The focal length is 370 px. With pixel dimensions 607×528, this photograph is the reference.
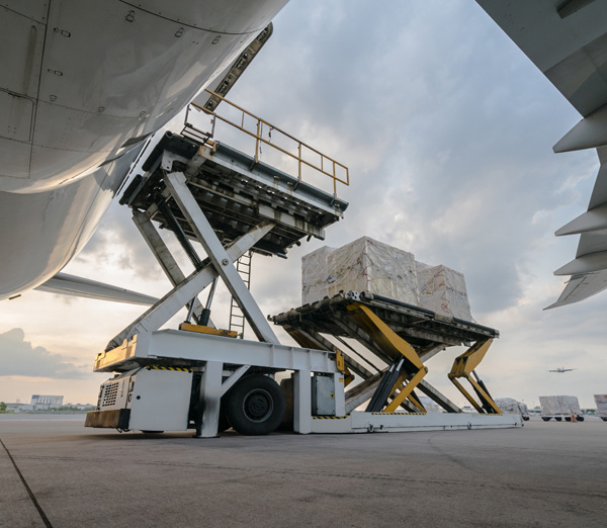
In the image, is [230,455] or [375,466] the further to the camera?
[230,455]

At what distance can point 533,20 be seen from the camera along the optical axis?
2.23 meters

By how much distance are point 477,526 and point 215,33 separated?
2.56m

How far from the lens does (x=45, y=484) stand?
239cm

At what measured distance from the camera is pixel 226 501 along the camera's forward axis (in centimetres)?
204

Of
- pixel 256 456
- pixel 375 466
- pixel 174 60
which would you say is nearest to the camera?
pixel 174 60

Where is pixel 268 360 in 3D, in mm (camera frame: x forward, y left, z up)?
(8359, 779, -2156)

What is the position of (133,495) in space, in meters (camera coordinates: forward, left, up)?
(2.15, 0.98, -1.33)

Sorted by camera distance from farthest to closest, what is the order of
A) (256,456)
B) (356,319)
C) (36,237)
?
(356,319) > (36,237) > (256,456)

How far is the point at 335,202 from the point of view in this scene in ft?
37.0

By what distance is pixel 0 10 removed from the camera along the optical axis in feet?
4.66

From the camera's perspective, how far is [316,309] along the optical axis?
11273mm

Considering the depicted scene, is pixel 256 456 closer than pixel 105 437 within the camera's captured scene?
Yes

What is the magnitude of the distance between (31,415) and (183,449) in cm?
3078

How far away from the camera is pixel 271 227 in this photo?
1058cm

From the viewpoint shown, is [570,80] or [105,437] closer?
[570,80]

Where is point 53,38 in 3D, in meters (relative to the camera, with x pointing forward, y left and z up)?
(1.56, 1.05, 0.94)

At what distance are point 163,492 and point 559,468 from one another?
3.46 meters

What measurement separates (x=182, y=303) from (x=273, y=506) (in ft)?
22.9

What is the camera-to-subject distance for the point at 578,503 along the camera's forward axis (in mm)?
2131

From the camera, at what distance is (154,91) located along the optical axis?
77.2 inches

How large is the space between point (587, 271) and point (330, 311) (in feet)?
24.0

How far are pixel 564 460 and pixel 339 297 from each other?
679 cm
